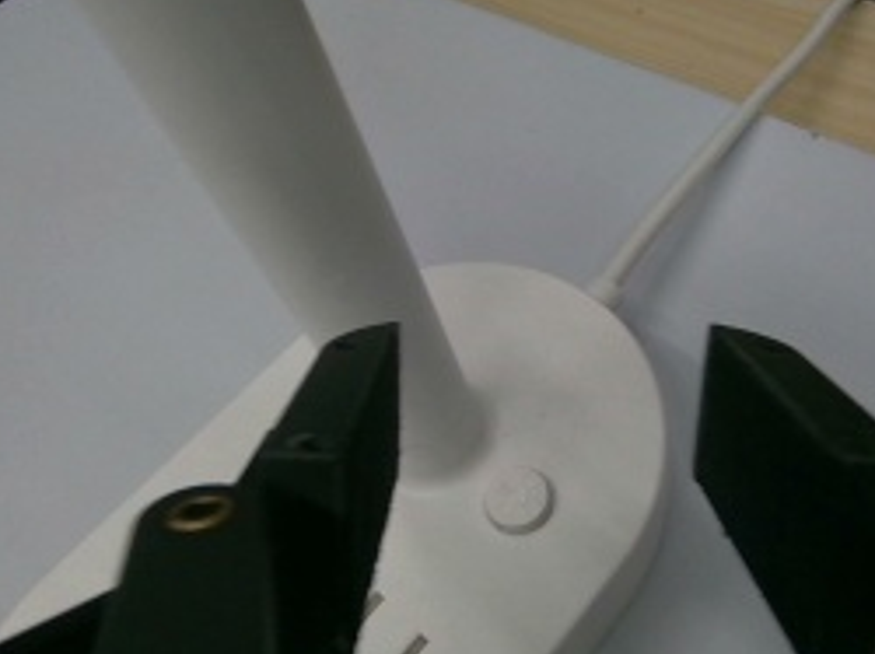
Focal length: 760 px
### Give me the width of the round button, please. I need it in mm.
14 mm.

### What depth would a depth sensor at the camera report for the white stem? I need it in mm.
93 mm.

